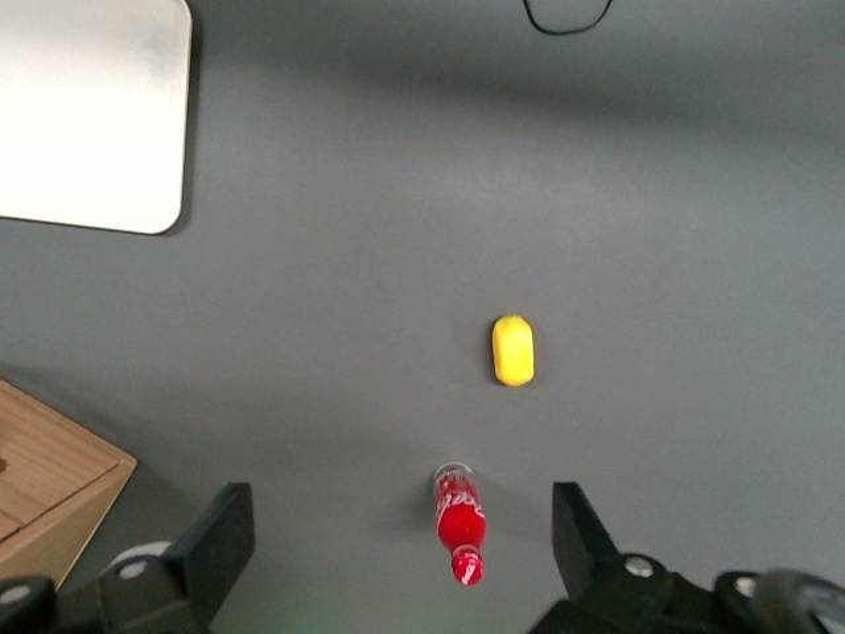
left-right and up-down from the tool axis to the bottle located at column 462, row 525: right: 0.041 m and down: 0.196 m
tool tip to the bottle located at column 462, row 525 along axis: 0.327 m
